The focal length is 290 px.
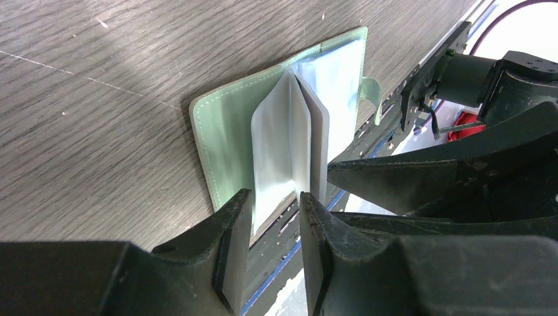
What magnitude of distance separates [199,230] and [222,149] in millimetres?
70

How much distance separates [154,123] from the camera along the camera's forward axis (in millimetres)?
121

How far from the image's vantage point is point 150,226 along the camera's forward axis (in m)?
0.14

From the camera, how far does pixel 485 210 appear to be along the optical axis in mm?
152

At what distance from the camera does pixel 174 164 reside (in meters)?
0.14

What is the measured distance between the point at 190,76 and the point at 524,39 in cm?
70.1

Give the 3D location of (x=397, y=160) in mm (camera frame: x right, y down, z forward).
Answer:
(68, 1, 163)

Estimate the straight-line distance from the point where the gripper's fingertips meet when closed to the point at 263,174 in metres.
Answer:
0.03

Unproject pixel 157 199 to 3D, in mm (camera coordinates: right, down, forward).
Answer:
(-59, 19, 138)

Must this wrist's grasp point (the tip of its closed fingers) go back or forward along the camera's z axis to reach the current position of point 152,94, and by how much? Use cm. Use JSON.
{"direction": "back", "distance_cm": 3.4}

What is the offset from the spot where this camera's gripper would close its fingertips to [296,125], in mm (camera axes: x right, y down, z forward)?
(13, -38, 21)

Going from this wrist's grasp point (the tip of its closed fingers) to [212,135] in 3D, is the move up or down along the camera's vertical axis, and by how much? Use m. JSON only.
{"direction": "up", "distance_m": 0.030}

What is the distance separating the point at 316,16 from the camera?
0.17 m

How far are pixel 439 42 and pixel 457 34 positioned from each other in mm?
47

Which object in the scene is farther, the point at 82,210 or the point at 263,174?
the point at 263,174

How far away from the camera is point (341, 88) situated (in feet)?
0.70

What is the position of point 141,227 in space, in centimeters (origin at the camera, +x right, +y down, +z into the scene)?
(-6.7, 3.3, 13.8)

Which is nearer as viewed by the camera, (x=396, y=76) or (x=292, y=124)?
(x=292, y=124)

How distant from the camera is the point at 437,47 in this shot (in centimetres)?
36.9

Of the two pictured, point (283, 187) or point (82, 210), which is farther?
point (283, 187)

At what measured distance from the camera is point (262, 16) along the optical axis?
0.14 m

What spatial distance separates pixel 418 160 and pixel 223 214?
114 millimetres

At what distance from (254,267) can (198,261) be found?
199 millimetres

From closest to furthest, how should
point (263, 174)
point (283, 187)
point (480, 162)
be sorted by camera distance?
1. point (480, 162)
2. point (263, 174)
3. point (283, 187)

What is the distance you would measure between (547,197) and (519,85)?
24.6cm

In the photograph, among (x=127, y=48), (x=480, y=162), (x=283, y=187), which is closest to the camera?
(x=127, y=48)

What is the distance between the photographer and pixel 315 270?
0.08 m
